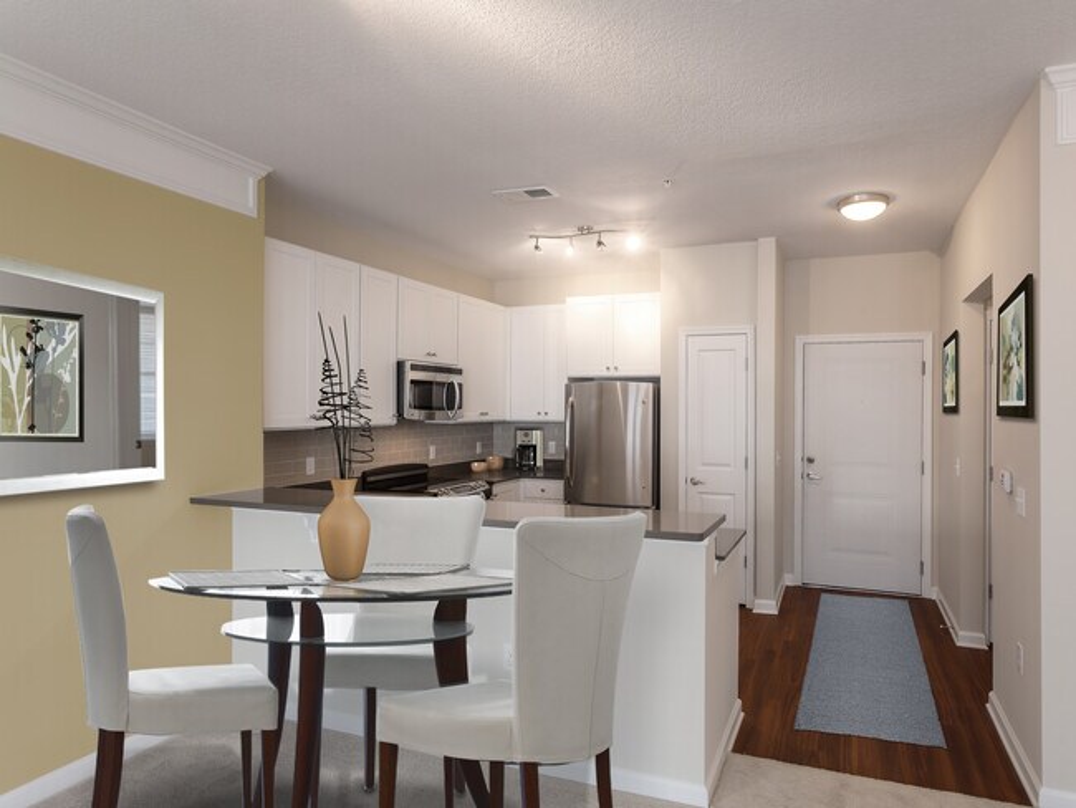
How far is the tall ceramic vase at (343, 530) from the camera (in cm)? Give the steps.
Opposite edges: (343, 478), (343, 582)
Real span ≈ 29.5 cm
Apparent span = 582 − 478 = 104 px
Focal length ≈ 770 px
Distance = focal length × real span ÷ apparent span = 770 × 29.5 ÷ 104 = 218.4 cm
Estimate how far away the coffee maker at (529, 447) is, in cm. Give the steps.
Opposite edges: (529, 428), (529, 471)
Real span ≈ 35.8 cm
Apparent span = 471 − 428 = 43 px
Distance = focal length × real span ÷ apparent span = 770 × 35.8 ÷ 43 = 641.1 cm
